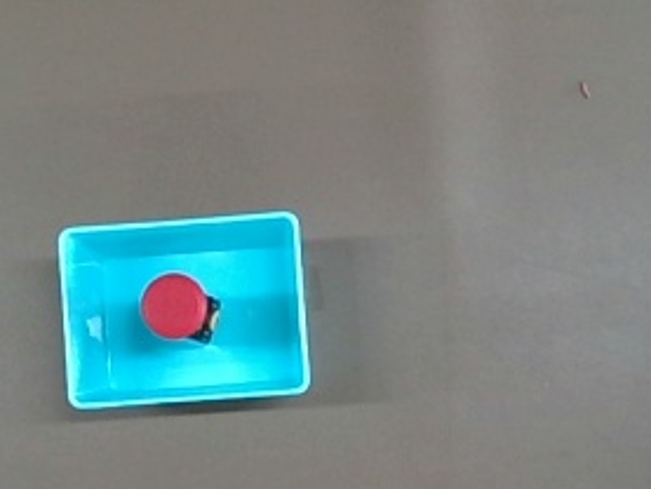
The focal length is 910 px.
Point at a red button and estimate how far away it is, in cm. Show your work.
Position in the image: (177, 306)
Edge pixels: (142, 305), (207, 305)
Apparent size = 207 - 142 = 65 px
True size: about 3.9 cm
Distance = focal length * true size / apparent size = 910 * 3.9 / 65 = 54.6 cm
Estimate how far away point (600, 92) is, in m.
0.605
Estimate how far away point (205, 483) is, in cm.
61.2
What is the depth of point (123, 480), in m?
0.614
